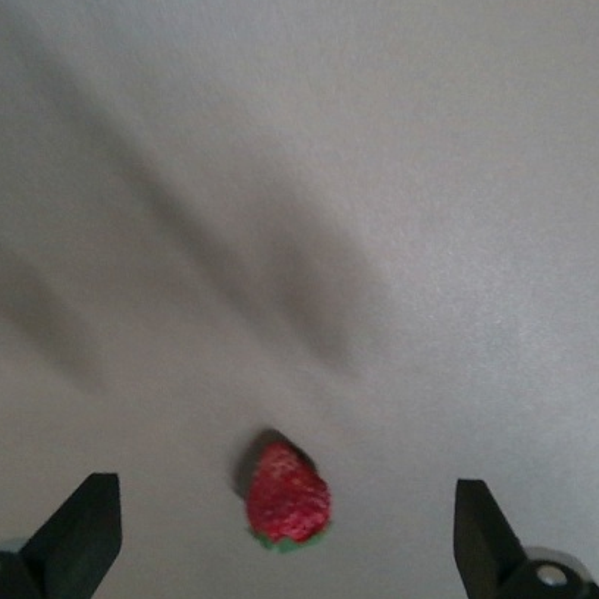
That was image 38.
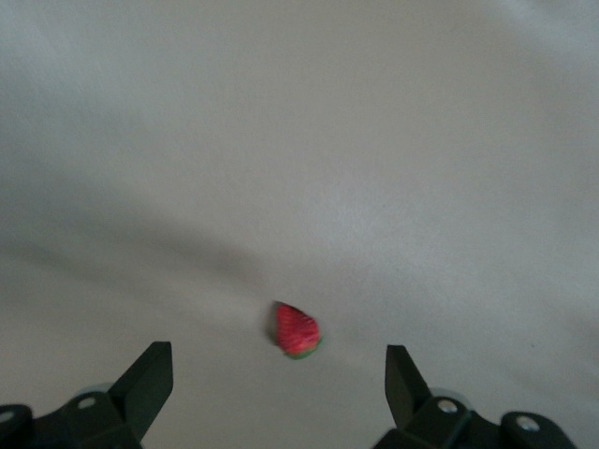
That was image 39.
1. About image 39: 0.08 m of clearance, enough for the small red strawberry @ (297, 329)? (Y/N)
Y
